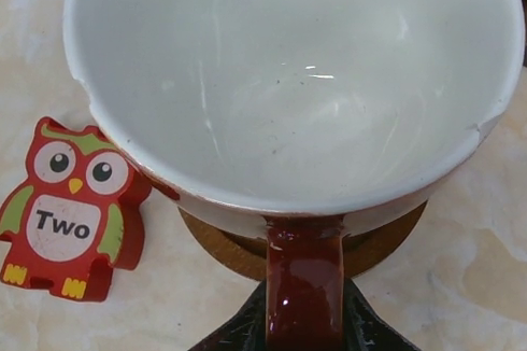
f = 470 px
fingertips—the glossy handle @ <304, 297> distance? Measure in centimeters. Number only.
4.1

